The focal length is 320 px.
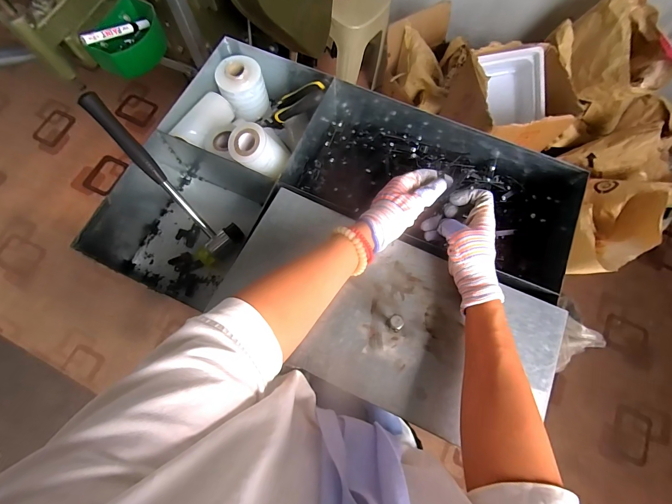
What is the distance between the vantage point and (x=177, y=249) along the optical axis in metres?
0.548

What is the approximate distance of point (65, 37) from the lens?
551 mm

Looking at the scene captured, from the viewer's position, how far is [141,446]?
0.169m

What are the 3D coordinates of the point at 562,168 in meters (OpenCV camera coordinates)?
(0.338, -0.125, 0.481)

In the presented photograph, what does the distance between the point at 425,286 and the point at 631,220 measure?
92.2 cm

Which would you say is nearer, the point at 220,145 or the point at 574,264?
the point at 220,145

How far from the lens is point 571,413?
4.137ft

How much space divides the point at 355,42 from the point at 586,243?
0.989 m

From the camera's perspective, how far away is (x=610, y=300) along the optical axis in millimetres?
1403

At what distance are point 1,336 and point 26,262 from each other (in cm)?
31.2

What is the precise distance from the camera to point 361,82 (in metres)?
1.531

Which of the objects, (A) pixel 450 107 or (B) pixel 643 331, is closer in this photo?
(A) pixel 450 107

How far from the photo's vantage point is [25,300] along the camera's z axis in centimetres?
134.8

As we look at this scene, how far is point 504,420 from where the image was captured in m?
0.289

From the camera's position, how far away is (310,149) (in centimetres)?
56.9

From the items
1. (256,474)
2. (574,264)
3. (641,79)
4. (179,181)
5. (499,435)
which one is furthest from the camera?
(641,79)

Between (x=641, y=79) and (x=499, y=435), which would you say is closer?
(x=499, y=435)

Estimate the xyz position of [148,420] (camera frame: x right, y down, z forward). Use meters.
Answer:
(-0.103, 0.093, 0.177)

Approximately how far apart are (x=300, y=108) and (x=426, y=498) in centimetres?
50.7

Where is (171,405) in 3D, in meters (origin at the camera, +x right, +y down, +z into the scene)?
(-0.097, 0.090, 0.189)

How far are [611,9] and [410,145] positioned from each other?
1112mm

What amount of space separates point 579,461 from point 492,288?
136.8cm

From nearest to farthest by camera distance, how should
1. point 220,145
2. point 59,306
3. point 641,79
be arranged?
point 220,145
point 641,79
point 59,306
